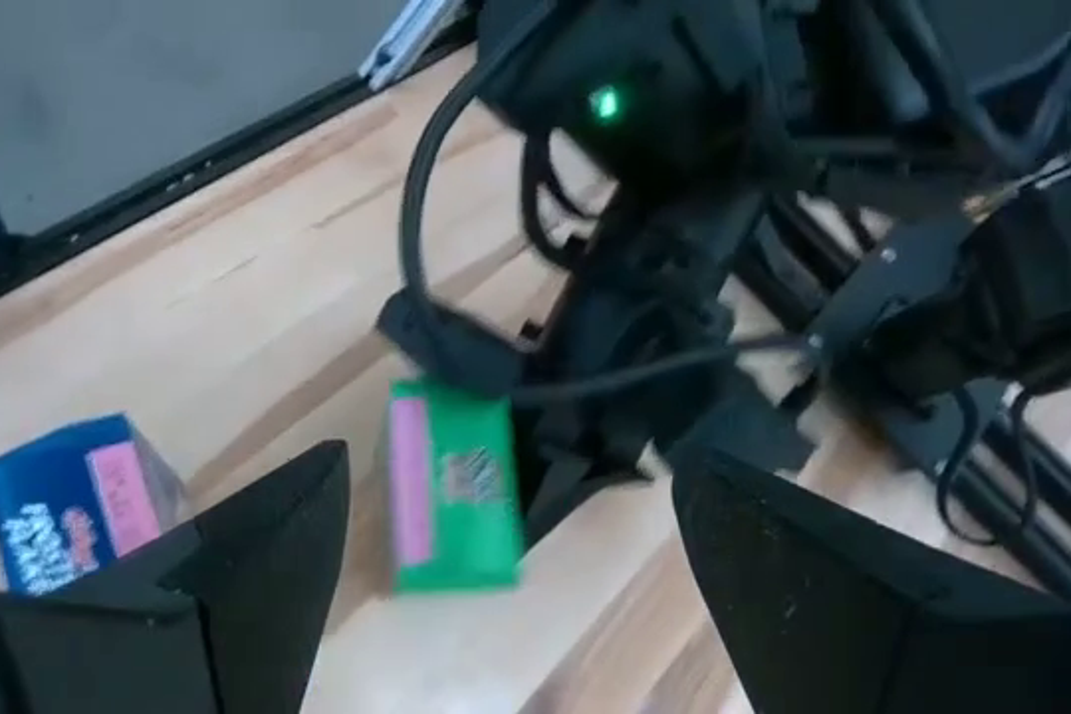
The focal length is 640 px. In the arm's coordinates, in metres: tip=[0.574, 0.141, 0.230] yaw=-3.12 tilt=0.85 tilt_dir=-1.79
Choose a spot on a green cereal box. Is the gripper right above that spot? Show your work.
Green cereal box: at (457, 488)
Where the gripper would land: (402, 557)
Error right in the image ≈ 0.015 m
Error up in the image ≈ 0.021 m
Image right, in the arm's axes = (cos(yaw), sin(yaw)) = (cos(-3.12), sin(-3.12)) = (-1.000, -0.022)
Image up, in the arm's axes = (-sin(yaw), cos(yaw)) = (0.022, -1.000)
Move = error right * image right + error up * image up = 0.015 * (-1.000, -0.022) + 0.021 * (0.022, -1.000) = (-0.015, -0.021) m
Target = tip + move = (0.574, 0.141) + (-0.015, -0.021) = (0.559, 0.120) m
Length of the move = sqrt((-0.015)^2 + (-0.021)^2) = 0.026 m
Lined up (within 0.02 m)? 0.026 >= 0.02, so no
